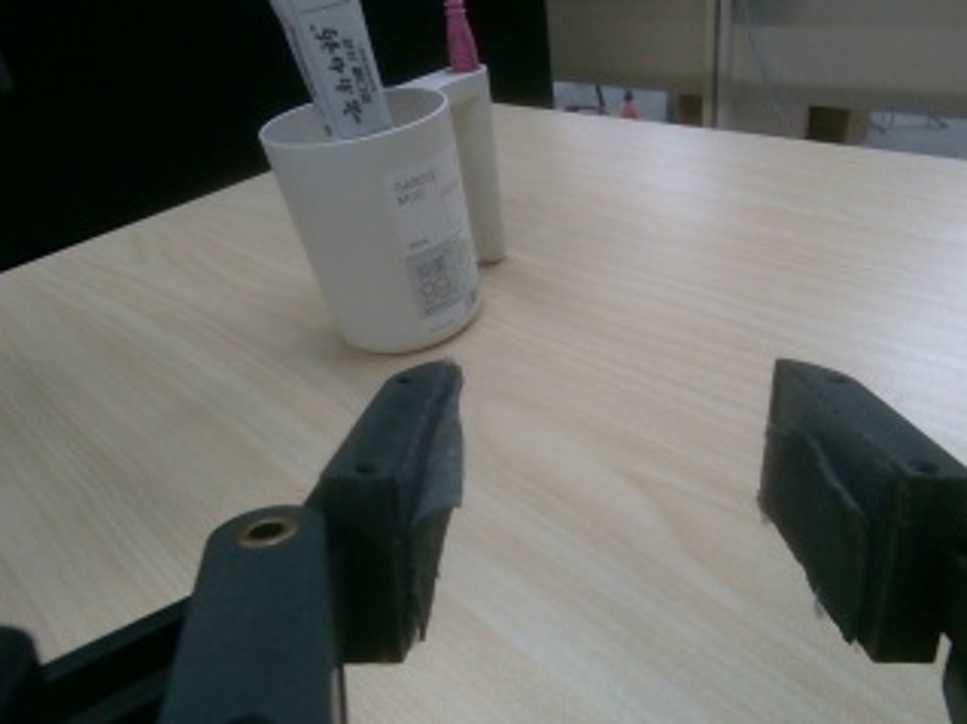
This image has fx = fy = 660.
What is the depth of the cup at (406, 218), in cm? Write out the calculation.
Real span ≈ 6.7 cm
Endpoints: (303, 238), (467, 207)
Apparent span = √((467 - 303)² + (238 - 207)²) = 167 px
Depth = focal length × real span / apparent span = 660 × 6.7 / 167 = 26.5 cm
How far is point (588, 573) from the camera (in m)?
0.190
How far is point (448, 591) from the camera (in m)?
0.190
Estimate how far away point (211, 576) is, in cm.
6.0
